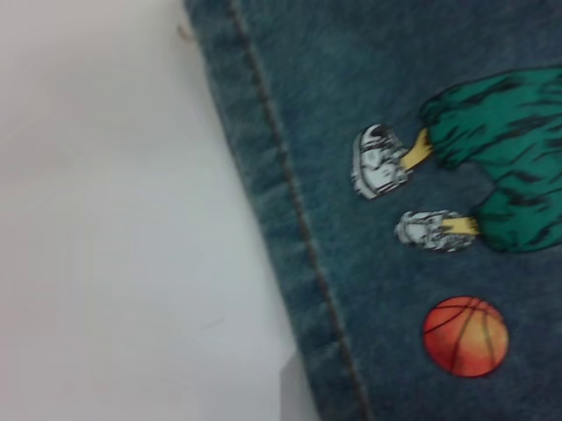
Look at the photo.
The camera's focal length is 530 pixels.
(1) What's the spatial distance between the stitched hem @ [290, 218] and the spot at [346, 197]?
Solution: 21 millimeters.
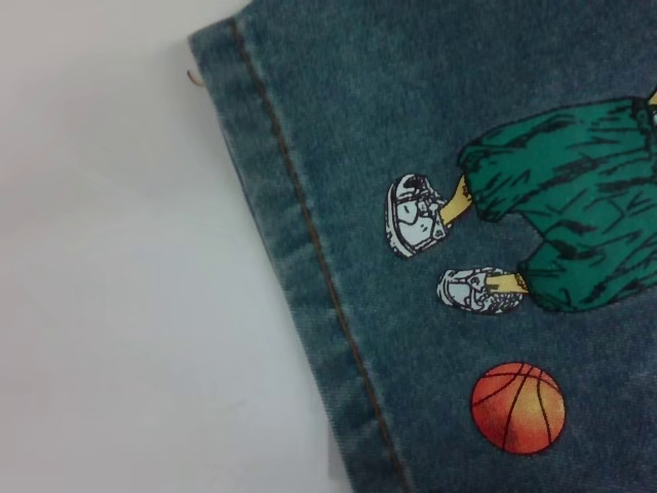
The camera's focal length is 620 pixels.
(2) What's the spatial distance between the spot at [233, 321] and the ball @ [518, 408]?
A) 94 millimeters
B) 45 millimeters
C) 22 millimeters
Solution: A
